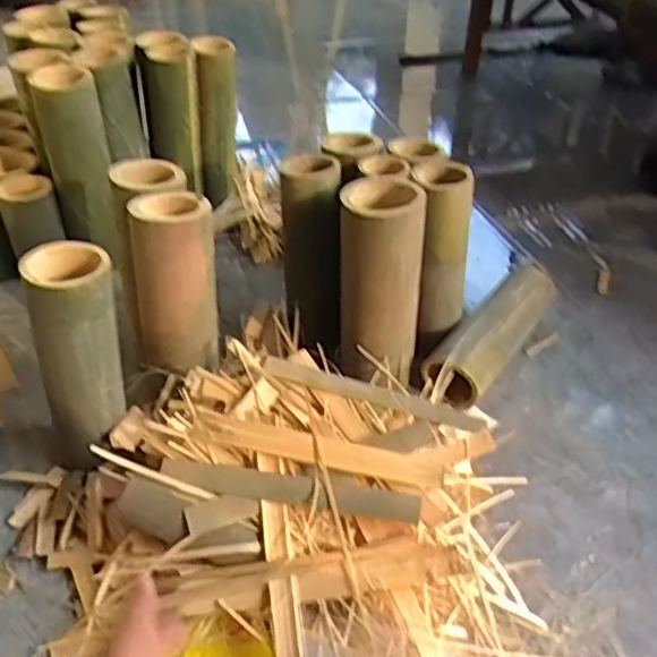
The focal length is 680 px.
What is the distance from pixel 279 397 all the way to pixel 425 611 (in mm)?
277

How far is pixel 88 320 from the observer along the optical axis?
688 millimetres

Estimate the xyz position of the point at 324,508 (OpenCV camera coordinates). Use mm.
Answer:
(-4, 185, 699)

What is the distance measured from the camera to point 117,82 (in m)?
1.069

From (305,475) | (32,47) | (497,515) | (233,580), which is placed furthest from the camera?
(32,47)

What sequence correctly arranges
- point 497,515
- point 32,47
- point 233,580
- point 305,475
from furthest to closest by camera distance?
point 32,47 → point 497,515 → point 305,475 → point 233,580

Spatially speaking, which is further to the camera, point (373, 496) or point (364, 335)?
point (364, 335)

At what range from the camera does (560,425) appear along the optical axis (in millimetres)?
924

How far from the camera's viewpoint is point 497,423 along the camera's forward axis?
91.9 cm

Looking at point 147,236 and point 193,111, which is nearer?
point 147,236

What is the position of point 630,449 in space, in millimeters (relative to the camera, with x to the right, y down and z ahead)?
(392, 157, 882)

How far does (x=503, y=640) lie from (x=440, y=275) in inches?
18.08

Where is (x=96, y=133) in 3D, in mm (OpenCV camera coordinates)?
(-354, -299, 1040)

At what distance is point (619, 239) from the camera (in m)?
1.304

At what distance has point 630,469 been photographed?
2.794 feet

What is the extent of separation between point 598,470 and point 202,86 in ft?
2.709

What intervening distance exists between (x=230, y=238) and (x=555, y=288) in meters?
0.572

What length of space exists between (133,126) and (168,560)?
735 mm

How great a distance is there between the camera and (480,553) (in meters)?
0.704

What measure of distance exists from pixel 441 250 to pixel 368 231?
13.7cm

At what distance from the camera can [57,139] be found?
3.344 feet

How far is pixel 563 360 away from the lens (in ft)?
3.293

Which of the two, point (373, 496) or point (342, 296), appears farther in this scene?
point (342, 296)
